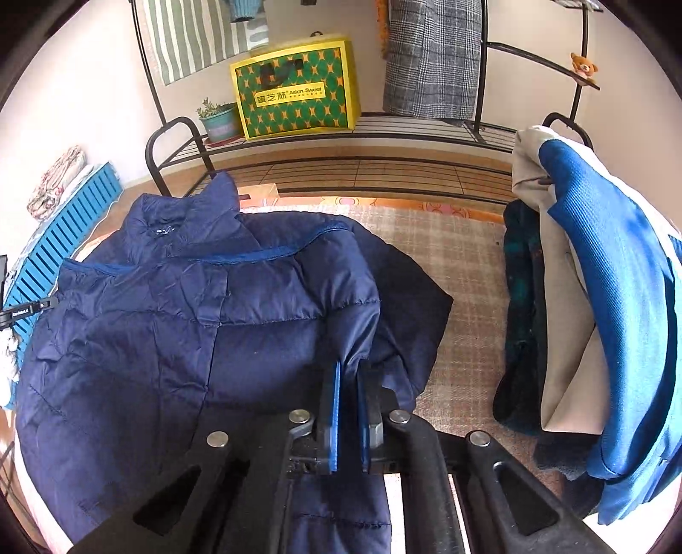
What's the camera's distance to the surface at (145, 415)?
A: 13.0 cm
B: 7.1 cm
A: 13.0 cm

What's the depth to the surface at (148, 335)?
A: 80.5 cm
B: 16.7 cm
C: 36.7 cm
B: 16.7 cm

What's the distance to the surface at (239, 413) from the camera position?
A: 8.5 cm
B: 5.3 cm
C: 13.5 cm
C: 13.5 cm

